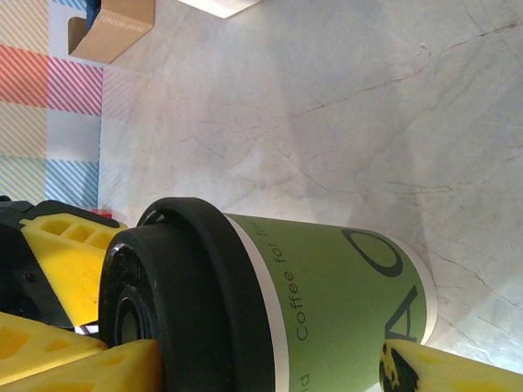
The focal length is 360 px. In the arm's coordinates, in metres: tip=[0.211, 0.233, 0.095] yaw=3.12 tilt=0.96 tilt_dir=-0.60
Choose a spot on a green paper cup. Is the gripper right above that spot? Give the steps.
Green paper cup: pixel (311, 296)
Going straight down, the gripper lands at: (272, 358)
Offset right in the picture ≈ 0.001 m
Offset up in the picture ≈ 0.014 m
Picture right, in the arm's axes = (cos(yaw), sin(yaw)) = (cos(3.12), sin(3.12)) = (-1.000, 0.022)
Picture up, in the arm's axes = (-sin(yaw), cos(yaw)) = (-0.022, -1.000)
Move = offset right * picture right + offset up * picture up = 0.001 * (-1.000, 0.022) + 0.014 * (-0.022, -1.000) = (-0.001, -0.014) m
Goal = tip + move = (0.211, 0.233) + (-0.001, -0.014) = (0.210, 0.219) m
Distance to move = sqrt((-0.001)^2 + (-0.014)^2) = 0.014 m
Lined up (within 0.02 m)? 0.014 < 0.02, so yes
